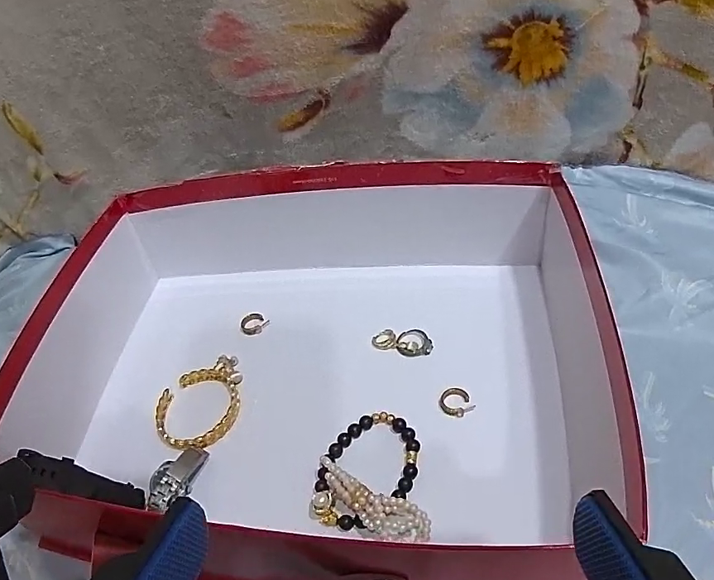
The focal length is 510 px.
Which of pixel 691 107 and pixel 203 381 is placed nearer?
pixel 203 381

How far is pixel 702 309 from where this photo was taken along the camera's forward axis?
326mm

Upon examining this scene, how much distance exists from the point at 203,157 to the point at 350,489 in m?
0.356

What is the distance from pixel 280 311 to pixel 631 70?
34.9 cm

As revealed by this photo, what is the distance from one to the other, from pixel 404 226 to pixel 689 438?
241 millimetres

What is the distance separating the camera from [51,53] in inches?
14.44

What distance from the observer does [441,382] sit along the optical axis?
0.306 m

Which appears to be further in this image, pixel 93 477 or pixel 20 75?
pixel 20 75

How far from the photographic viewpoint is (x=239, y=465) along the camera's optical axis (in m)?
0.282

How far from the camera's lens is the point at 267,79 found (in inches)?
15.75

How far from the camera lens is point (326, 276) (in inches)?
15.37

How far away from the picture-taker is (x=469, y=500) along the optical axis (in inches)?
9.76

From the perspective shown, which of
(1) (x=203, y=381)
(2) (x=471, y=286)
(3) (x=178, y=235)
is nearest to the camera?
(1) (x=203, y=381)

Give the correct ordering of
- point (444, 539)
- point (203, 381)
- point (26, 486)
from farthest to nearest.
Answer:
point (203, 381), point (444, 539), point (26, 486)

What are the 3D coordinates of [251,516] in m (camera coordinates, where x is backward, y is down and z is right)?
(-0.258, 0.122, -0.060)

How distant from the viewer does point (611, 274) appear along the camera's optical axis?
14.05 inches

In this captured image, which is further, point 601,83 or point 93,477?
point 601,83

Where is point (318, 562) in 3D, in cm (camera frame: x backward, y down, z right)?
(-17.6, 10.3, -1.6)

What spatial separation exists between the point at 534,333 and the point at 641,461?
0.169 meters

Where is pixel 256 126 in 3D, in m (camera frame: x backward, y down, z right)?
(-0.441, -0.149, -0.091)

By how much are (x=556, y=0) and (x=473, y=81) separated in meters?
0.100

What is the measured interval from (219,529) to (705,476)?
27.0 centimetres

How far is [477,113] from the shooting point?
1.362 ft
